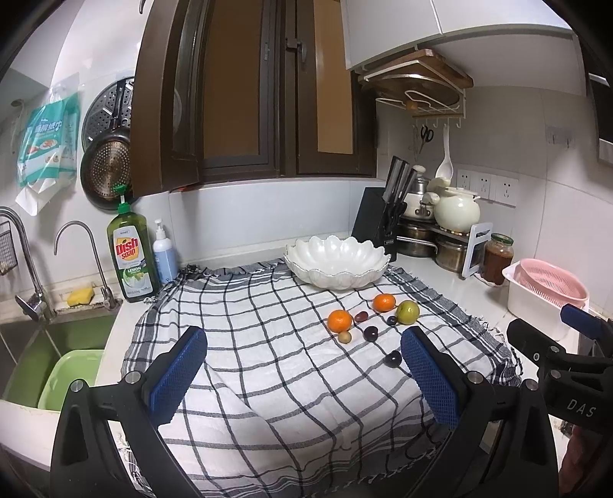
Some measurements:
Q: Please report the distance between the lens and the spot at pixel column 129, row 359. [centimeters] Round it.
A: 31 cm
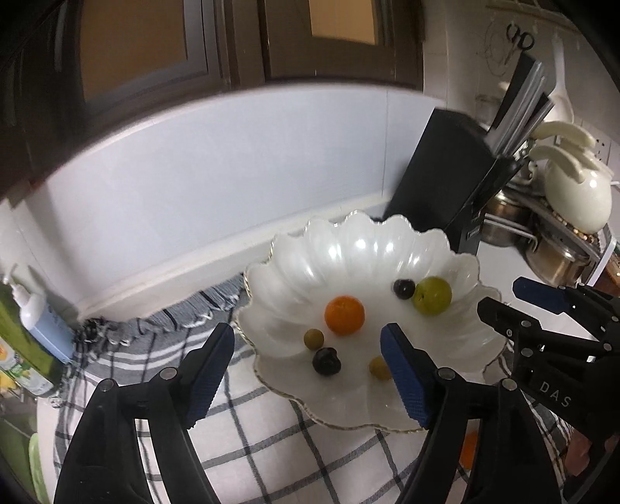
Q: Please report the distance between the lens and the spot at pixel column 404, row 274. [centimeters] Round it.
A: 31 cm
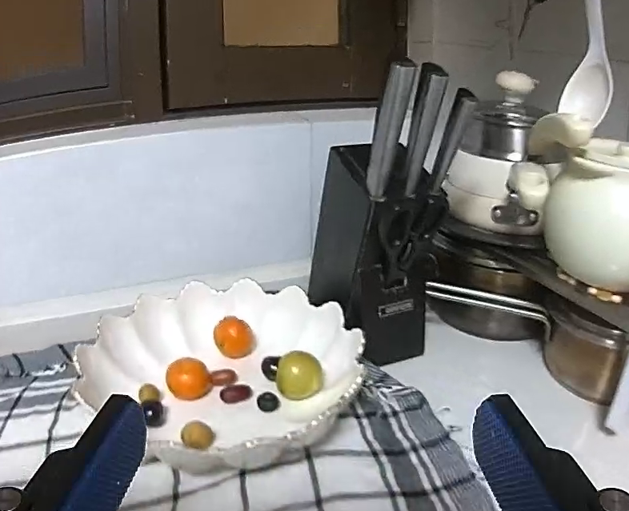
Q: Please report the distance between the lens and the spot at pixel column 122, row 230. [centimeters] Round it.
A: 57 cm
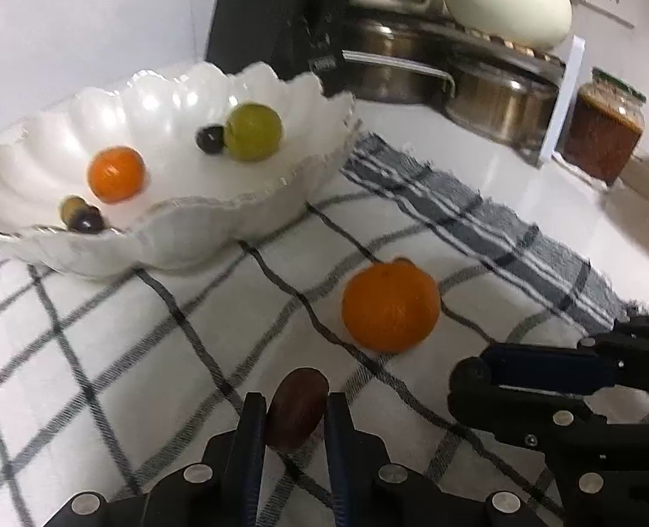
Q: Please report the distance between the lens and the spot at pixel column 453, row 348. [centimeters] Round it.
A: 18 cm
